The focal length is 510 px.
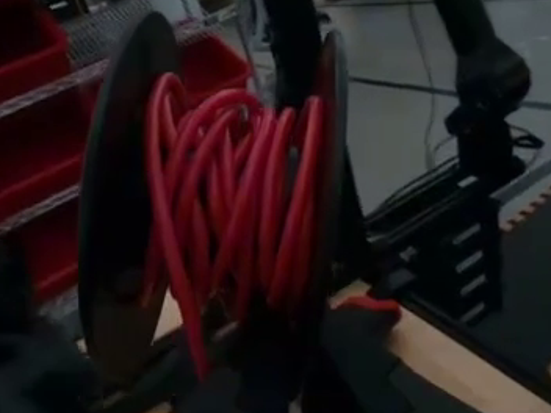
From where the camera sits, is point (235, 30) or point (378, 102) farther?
point (378, 102)

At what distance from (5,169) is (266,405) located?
1827mm

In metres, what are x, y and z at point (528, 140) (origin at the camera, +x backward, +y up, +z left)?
(-0.675, 0.086, -0.329)

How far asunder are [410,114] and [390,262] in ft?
8.757

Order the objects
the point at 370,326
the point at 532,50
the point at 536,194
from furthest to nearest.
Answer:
the point at 532,50, the point at 536,194, the point at 370,326

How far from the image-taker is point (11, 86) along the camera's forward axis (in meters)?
1.492

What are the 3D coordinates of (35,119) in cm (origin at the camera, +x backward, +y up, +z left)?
(-165.5, 28.6, 79.3)

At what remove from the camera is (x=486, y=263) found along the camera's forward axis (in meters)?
0.685

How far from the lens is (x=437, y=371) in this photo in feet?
1.480

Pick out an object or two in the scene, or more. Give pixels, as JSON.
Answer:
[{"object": "cords", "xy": [229, 180]}, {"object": "black reel", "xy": [111, 213]}]

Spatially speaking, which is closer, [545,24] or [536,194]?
[536,194]

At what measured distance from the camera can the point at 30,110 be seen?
5.380ft

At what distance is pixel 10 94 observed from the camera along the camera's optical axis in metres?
1.499

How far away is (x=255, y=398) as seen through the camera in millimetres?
62

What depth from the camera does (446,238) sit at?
2.090 feet

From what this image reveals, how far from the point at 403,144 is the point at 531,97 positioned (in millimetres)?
706

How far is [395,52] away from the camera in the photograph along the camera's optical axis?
4224 mm

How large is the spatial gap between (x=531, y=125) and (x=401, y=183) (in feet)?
2.264
